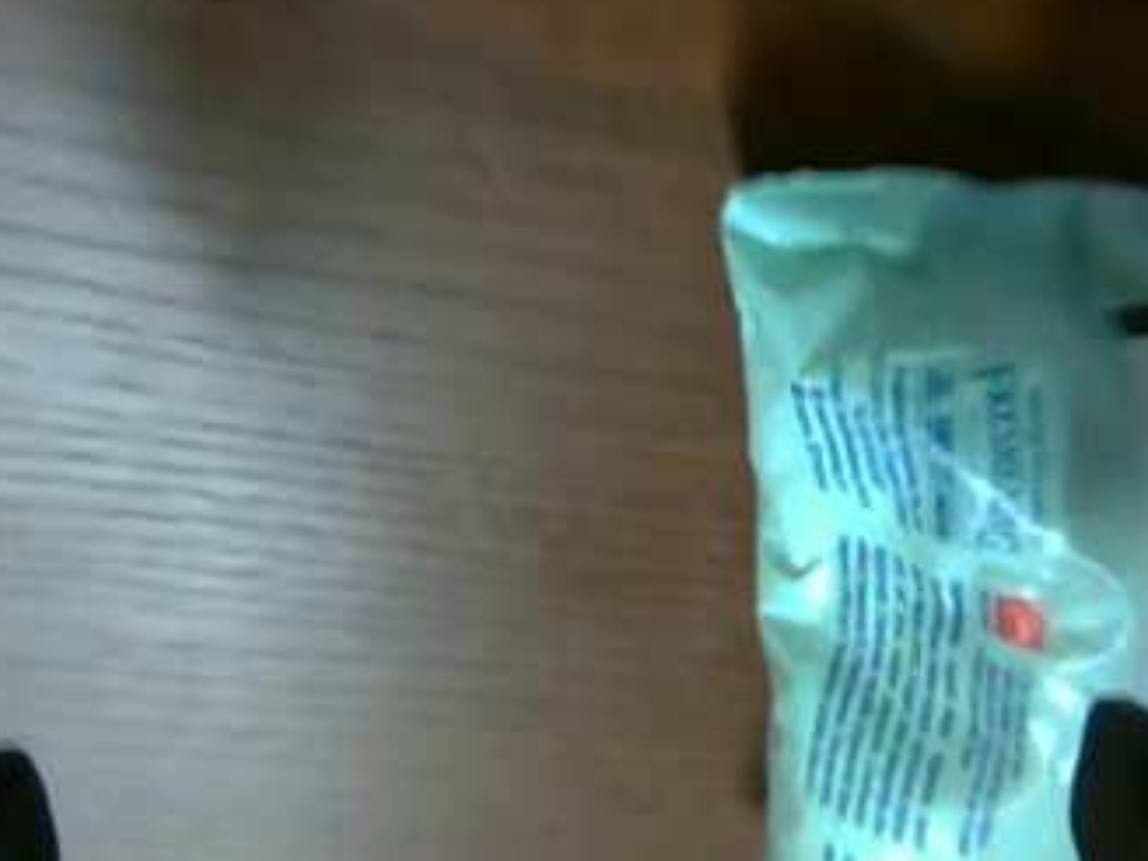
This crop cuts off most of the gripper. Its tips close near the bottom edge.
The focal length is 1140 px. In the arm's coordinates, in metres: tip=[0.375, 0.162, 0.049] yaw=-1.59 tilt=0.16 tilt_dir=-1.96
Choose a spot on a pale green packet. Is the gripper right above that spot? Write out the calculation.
Pale green packet: pixel (932, 285)
Where the gripper would land: (461, 460)
Offset right in the image ≈ 0.046 m
Offset up in the image ≈ 0.032 m
Image right, in the arm's axes = (cos(yaw), sin(yaw)) = (cos(-1.59), sin(-1.59)) = (-0.019, -1.000)
Image up, in the arm's axes = (-sin(yaw), cos(yaw)) = (1.000, -0.019)
Move = offset right · image right + offset up · image up = 0.046 · (-0.019, -1.000) + 0.032 · (1.000, -0.019) = (0.031, -0.047) m
Goal = tip + move = (0.375, 0.162) + (0.031, -0.047) = (0.406, 0.115) m
Length of the move = √(0.031² + (-0.047)²) = 0.056 m
Lined up (within 0.02 m)? 0.056 ≥ 0.02, so no
